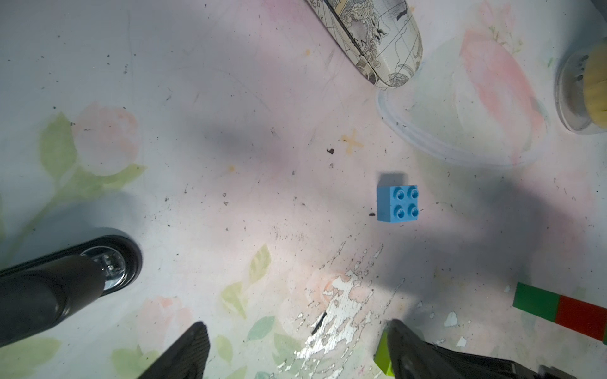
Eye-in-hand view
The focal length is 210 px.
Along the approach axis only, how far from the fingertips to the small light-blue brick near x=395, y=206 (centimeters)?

11.3 cm

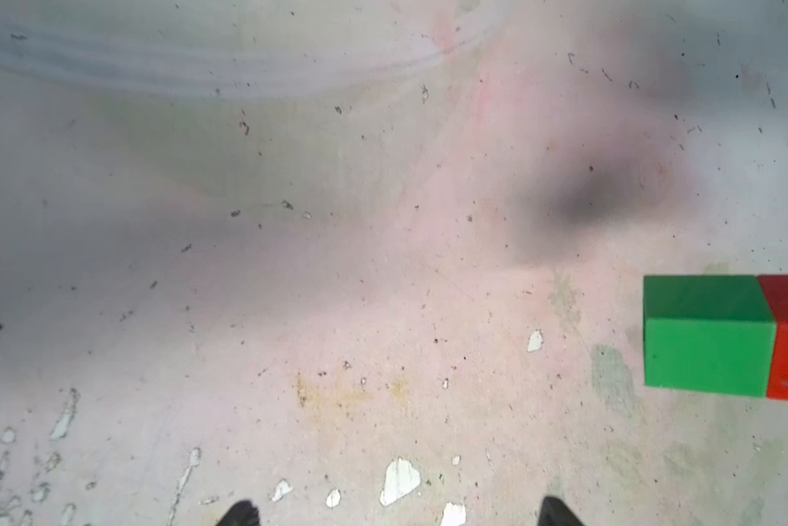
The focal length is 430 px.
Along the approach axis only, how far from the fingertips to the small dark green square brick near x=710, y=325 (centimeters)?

6.0 cm

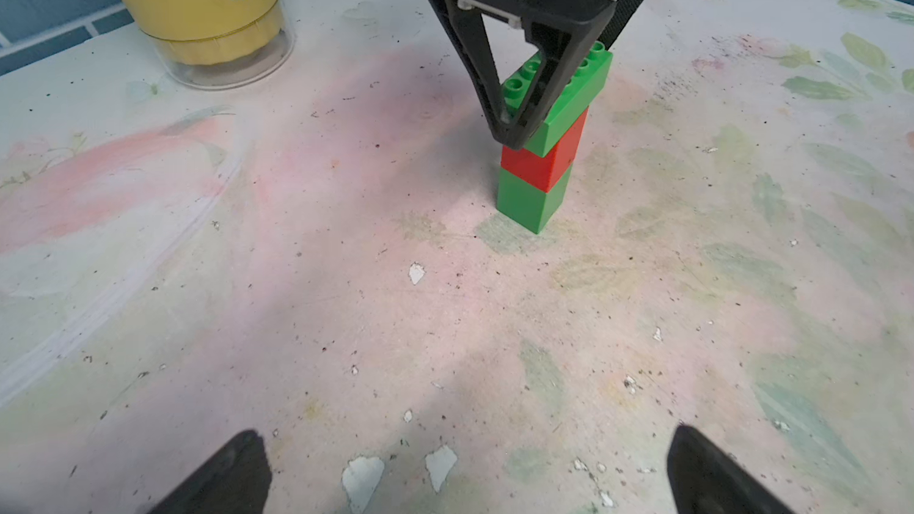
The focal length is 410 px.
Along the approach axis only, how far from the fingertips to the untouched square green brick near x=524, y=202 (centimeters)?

15.5 cm

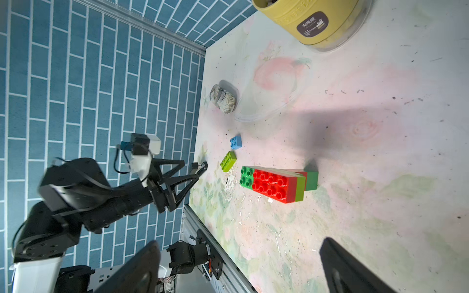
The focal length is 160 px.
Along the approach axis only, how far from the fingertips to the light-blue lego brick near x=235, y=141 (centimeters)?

40.2 cm

